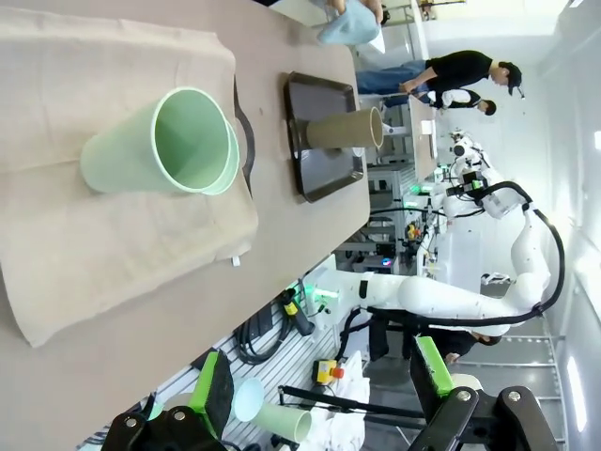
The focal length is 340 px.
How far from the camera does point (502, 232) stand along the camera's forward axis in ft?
12.467

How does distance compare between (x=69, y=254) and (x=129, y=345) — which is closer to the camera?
(x=69, y=254)

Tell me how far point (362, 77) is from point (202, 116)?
2.445 meters

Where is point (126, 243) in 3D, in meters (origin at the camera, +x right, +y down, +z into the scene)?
(-0.207, 0.015, 0.369)

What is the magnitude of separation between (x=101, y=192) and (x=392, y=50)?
3708 mm

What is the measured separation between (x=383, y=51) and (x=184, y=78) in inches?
50.81

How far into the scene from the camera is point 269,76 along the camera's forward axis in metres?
0.629

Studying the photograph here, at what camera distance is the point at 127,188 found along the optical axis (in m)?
0.291

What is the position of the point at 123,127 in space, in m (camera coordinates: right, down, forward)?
(-0.149, -0.087, 0.251)

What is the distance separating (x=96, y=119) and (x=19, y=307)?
22.1 cm

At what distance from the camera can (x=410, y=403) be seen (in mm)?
3325

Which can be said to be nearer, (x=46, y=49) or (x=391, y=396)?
(x=46, y=49)

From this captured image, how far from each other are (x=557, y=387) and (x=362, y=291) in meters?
3.292

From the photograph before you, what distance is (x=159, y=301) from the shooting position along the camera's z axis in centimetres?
42.2

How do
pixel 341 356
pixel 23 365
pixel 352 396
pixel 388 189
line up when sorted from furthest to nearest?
pixel 388 189
pixel 341 356
pixel 352 396
pixel 23 365

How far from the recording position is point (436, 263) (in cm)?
243.8

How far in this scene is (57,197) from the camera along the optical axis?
292mm

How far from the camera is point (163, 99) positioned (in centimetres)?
22.9

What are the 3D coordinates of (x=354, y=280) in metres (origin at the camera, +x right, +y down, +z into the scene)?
(0.171, 0.157, 1.063)

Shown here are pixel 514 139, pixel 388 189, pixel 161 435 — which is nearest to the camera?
pixel 161 435

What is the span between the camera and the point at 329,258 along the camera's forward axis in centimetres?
118.4

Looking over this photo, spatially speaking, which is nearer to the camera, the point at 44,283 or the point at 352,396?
the point at 44,283

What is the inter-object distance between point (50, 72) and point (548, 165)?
503.1 centimetres
